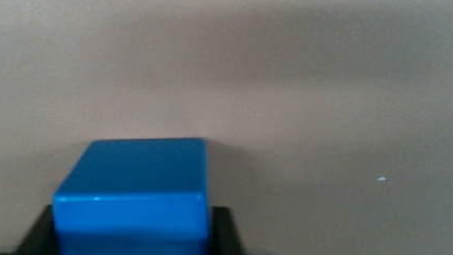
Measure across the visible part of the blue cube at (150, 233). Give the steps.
Real size ≈ 4.8 cm
Edges: (57, 233), (209, 233)
Size in the image = 209 − 57 = 152 px
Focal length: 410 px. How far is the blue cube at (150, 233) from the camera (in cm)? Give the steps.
Distance from the camera = focal length × real size / size in the image = 410 × 4.8 / 152 = 12.9 cm
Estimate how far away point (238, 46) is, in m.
0.161
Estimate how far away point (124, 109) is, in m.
0.169
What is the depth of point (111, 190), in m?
0.129
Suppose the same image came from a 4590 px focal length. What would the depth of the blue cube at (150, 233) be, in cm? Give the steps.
Distance from the camera = focal length × real size / size in the image = 4590 × 4.8 / 152 = 144.9 cm
